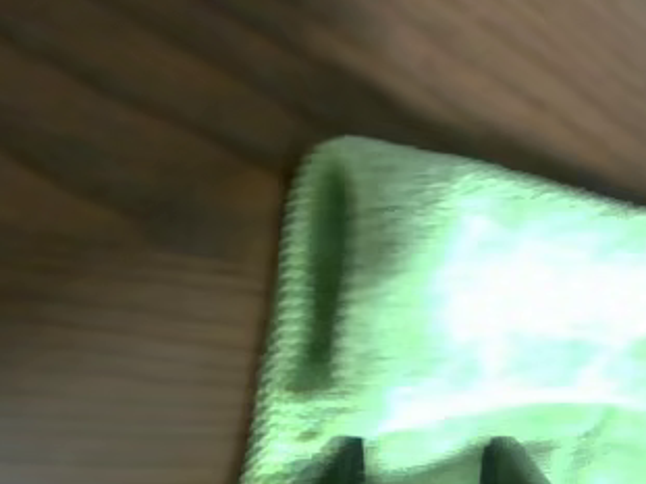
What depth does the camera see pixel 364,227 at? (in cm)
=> about 15 centimeters
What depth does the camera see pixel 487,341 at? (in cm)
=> about 18 centimeters
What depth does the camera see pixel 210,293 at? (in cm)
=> about 14 centimeters
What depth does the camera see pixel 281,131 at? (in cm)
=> about 15 centimeters
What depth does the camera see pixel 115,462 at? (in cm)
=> about 14 centimeters
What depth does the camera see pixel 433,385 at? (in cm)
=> about 17 centimeters
